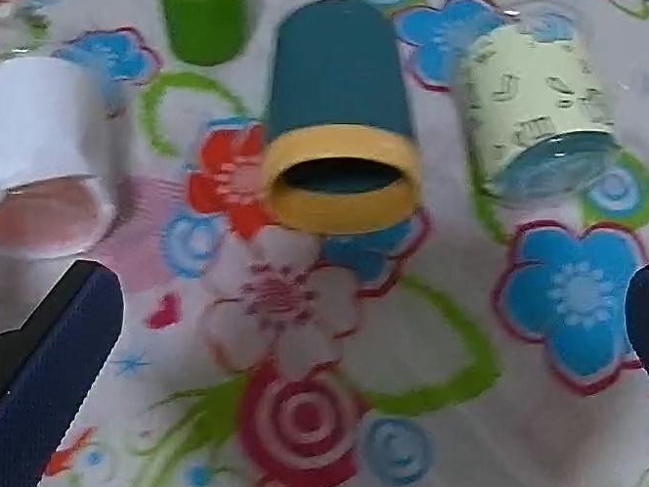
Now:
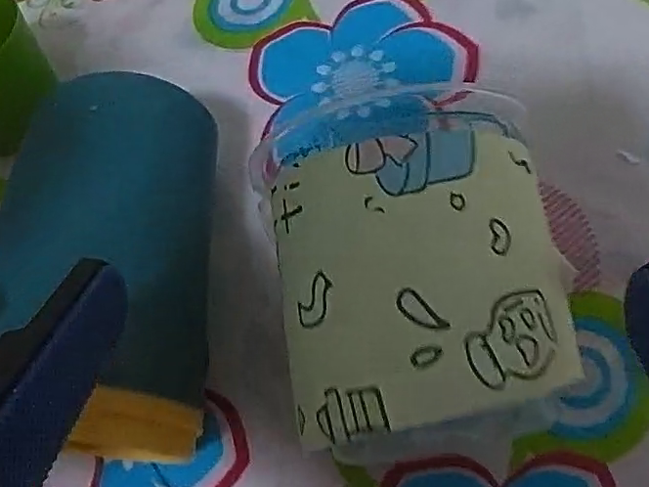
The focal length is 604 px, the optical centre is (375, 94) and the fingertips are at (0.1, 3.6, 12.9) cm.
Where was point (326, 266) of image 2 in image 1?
[512, 70]
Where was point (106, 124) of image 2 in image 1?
[356, 21]
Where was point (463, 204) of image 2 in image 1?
[570, 49]
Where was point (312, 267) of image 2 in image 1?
[502, 73]
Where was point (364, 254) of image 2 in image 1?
[531, 64]
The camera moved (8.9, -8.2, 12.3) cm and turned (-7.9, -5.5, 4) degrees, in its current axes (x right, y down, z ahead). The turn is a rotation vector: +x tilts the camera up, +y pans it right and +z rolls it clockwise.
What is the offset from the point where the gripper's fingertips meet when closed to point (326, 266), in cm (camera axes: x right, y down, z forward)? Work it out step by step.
Same point in image 1: (512, 70)
Lens distortion: small
Without the rotation = (512, 70) rotated by (7.9, 5.5, -4) degrees = (572, -28)
Disparity in y = -28 - 266 = -294 px
Pixels from centre = -28 - 94 = -122 px
Depth = (focal length * move down - pixels from centre * move ahead) / disparity = (604 * (-8.2) - (-122) * 12.3) / (-294) = (-4952.8 - (-1500.6)) / (-294) = -3452.2 / (-294) = 11.7 cm
Right of the camera = (x - centre x) * depth / focal length = (326 - 375) * 11.7 / 604 = -0.9 cm
Down from the camera = (y - centre y) * depth / focal length = (266 - 94) * 11.7 / 604 = 3.3 cm
From the fingertips = (right, down, depth) - fingertips = (-0.9, 3.3, 11.7) - (0.1, 3.6, 12.9) = (-1.0, -0.3, -1.2) cm
Would the fingertips close on that exact spot? yes
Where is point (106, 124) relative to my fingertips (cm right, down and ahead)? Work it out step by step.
Same point in image 1: (356, 21)
Lens distortion: too large to triangulate
Depth by eye: about 15.3 cm
Right of the camera: about -7.4 cm
Down from the camera: about 0.8 cm
From the fingertips = (right, down, depth) - fingertips = (-7.4, 0.8, 15.3) - (0.1, 3.6, 12.9) = (-7.5, -2.8, 2.4) cm
Would the fingertips close on that exact spot? no
